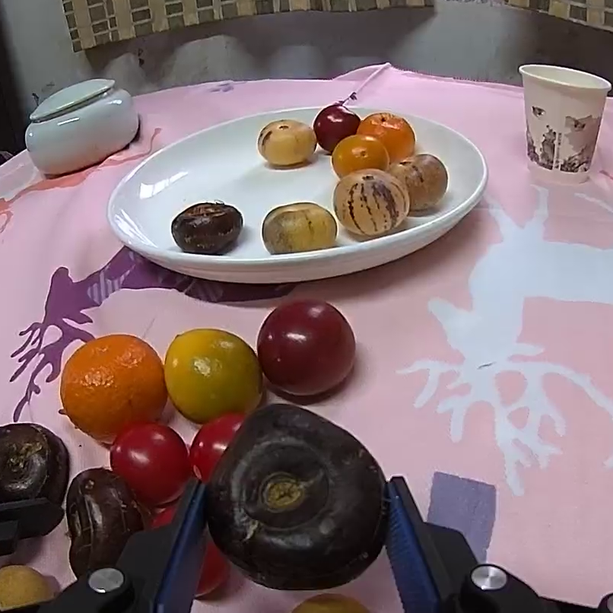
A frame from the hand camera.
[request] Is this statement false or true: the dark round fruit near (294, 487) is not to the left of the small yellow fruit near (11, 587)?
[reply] true
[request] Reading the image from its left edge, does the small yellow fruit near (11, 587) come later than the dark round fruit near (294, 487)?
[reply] no
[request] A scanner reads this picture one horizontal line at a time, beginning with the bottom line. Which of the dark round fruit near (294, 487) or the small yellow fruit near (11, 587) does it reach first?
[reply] the small yellow fruit
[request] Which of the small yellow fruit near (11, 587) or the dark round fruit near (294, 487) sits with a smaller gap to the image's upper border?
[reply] the dark round fruit
